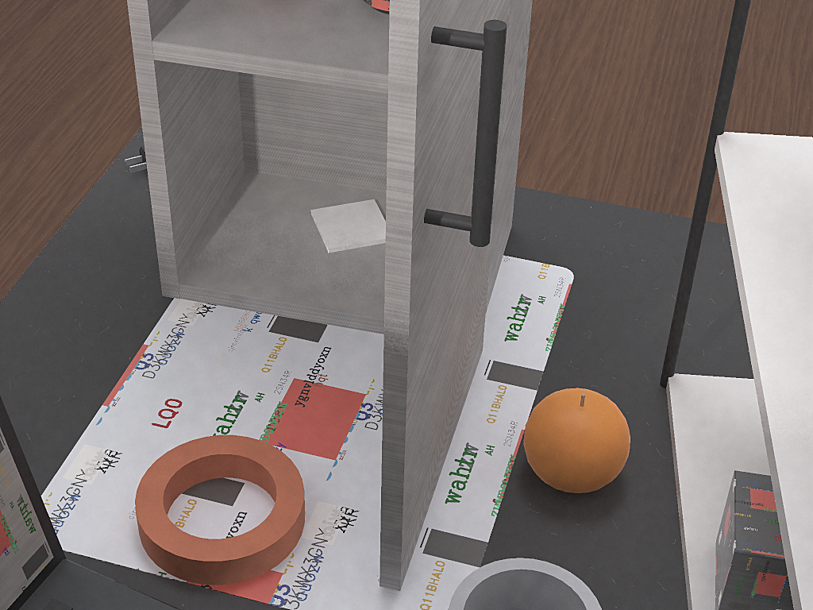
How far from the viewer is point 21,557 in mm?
850

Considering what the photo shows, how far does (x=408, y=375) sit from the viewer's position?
765 mm

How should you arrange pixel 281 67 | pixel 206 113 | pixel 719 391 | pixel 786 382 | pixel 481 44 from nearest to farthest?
pixel 481 44 → pixel 786 382 → pixel 281 67 → pixel 719 391 → pixel 206 113

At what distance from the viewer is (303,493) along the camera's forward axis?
919mm

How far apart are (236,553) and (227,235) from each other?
0.35 meters

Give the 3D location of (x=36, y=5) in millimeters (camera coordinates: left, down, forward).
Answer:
(767, -622, 2829)

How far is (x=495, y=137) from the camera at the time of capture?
680 millimetres

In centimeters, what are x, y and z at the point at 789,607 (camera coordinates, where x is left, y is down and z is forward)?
(-23.6, 18.6, 84.0)

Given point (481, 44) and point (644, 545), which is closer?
point (481, 44)

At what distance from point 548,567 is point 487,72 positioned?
1.109 feet

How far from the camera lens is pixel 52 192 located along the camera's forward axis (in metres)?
2.33

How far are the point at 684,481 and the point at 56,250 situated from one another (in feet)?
1.83

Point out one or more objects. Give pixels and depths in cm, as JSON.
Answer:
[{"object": "tile", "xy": [350, 225], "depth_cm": 115.7}]

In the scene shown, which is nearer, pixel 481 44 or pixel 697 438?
pixel 481 44

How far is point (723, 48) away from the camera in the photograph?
2.76m

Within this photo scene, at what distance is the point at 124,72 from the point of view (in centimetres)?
263.2

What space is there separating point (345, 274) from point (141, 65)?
0.25 metres

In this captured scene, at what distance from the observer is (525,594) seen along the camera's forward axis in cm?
86.0
